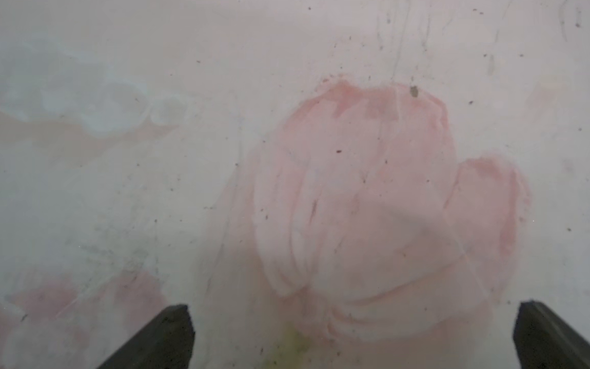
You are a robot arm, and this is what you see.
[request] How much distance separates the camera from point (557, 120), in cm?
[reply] Point (557, 120) sits about 14.0cm away.
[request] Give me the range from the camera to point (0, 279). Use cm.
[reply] Point (0, 279) sits about 15.1cm away.
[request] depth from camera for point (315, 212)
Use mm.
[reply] 142mm.
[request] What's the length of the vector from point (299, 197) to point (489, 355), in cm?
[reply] I get 8.5cm.
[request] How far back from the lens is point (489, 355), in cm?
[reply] Close to 11.6cm.
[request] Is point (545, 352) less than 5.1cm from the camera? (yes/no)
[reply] no
